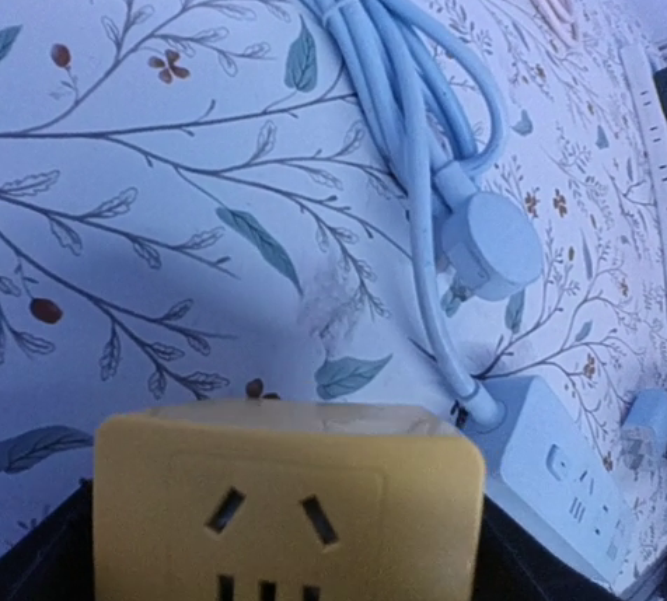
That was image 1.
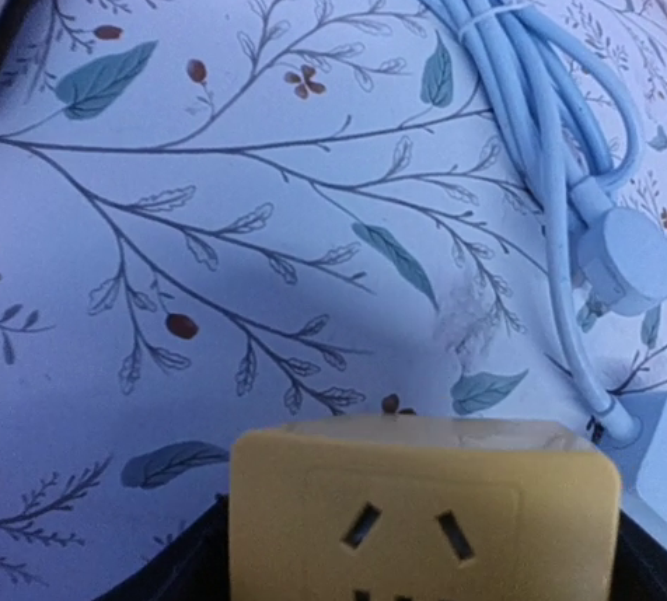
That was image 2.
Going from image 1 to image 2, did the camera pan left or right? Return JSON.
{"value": "left"}
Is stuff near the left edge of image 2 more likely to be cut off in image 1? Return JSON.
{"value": "yes"}
